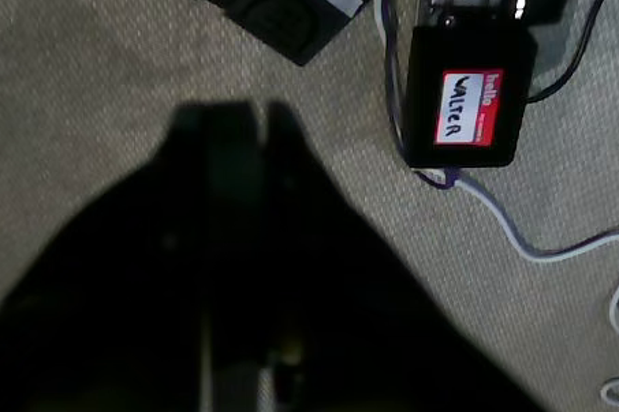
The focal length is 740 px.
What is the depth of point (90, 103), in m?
0.75
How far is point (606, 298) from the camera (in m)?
0.94
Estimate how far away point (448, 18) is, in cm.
60.8
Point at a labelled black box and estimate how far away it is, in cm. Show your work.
Pixel: (466, 103)
Endpoints: (407, 84), (527, 96)
Size in the image = √((527 − 407)² + (96 − 84)²) = 121 px
Real size ≈ 10.3 cm
Distance = focal length × real size ÷ size in the image = 740 × 10.3 ÷ 121 = 63.0 cm
